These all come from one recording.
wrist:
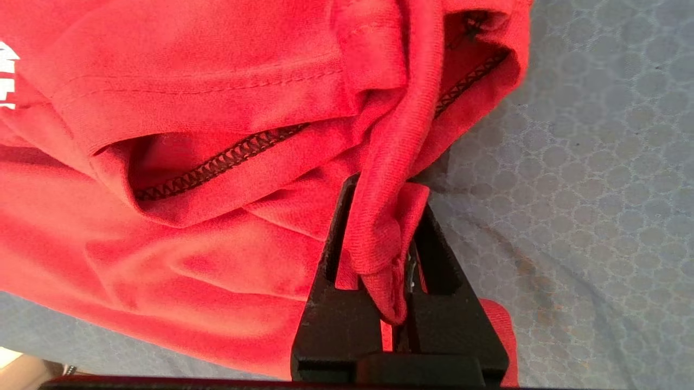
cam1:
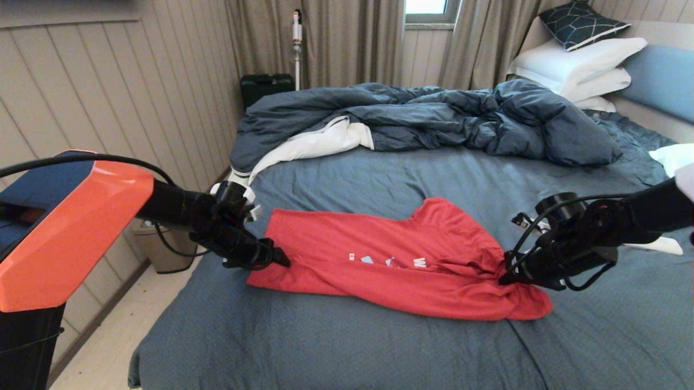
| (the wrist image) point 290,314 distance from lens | 135 millimetres |
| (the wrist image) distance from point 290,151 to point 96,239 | 102 millimetres |
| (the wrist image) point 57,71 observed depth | 93 millimetres |
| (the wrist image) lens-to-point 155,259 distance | 134 millimetres |
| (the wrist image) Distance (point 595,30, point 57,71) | 150 millimetres |
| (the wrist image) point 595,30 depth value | 99 millimetres |
